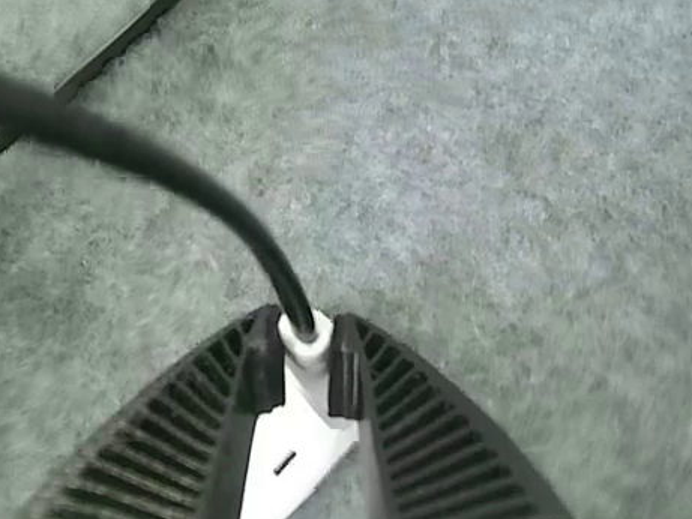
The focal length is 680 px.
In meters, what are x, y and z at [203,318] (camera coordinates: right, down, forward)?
(-0.040, 0.016, 0.190)

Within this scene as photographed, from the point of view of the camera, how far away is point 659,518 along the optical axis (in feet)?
0.614

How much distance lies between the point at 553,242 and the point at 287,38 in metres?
0.096

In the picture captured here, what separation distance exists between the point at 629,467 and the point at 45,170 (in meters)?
0.181

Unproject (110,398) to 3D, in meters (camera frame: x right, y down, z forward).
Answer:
(-0.062, 0.036, 0.181)

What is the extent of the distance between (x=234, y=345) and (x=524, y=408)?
0.319 ft

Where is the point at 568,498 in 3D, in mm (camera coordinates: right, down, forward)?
(58, 63, 185)

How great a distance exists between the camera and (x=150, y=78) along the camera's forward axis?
7.60 inches

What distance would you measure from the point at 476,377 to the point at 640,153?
0.082m

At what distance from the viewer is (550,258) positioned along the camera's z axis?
0.193 m

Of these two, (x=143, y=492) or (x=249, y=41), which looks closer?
(x=143, y=492)

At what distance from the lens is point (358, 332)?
128 millimetres

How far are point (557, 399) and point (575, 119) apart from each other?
0.080 meters

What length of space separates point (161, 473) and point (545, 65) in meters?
0.162

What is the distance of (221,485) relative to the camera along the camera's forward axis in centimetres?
9.3

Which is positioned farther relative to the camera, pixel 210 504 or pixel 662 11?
pixel 662 11

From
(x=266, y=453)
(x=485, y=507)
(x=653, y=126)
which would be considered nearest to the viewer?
(x=485, y=507)

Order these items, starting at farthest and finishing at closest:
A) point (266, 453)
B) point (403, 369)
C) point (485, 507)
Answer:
point (266, 453), point (403, 369), point (485, 507)

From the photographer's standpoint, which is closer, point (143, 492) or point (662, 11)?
point (143, 492)

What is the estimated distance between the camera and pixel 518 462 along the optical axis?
3.68 inches

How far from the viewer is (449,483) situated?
9.1cm

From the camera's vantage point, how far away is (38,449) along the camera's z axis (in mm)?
176

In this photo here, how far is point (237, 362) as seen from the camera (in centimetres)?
11.5
